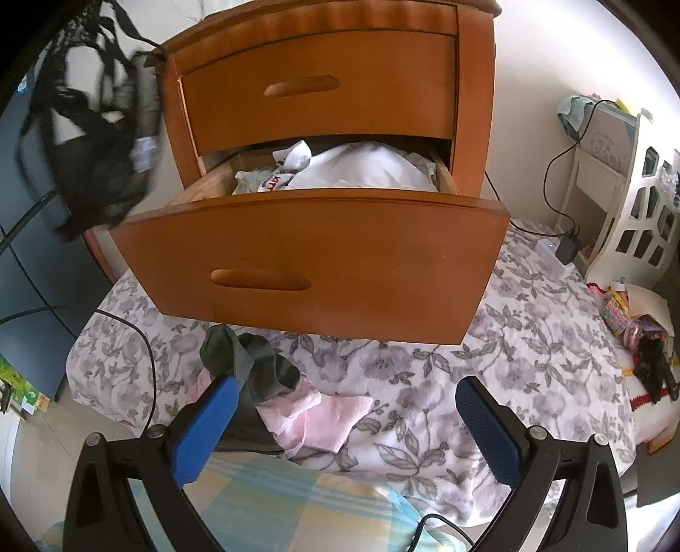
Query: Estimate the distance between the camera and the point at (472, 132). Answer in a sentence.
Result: It's roughly 0.244 m from the lens.
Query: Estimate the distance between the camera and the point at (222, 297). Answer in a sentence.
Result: It's roughly 0.243 m from the lens.
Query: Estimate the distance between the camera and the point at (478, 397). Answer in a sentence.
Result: It's roughly 0.087 m from the lens.
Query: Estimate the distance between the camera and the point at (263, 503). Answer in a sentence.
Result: It's roughly 0.145 m from the lens.
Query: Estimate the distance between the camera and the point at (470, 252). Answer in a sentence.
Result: It's roughly 0.162 m from the lens.
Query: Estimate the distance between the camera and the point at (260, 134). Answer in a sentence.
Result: It's roughly 0.295 m from the lens.
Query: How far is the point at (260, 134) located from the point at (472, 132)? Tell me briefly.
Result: About 0.279 m.
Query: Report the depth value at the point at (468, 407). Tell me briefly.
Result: Somewhere near 0.094 m.
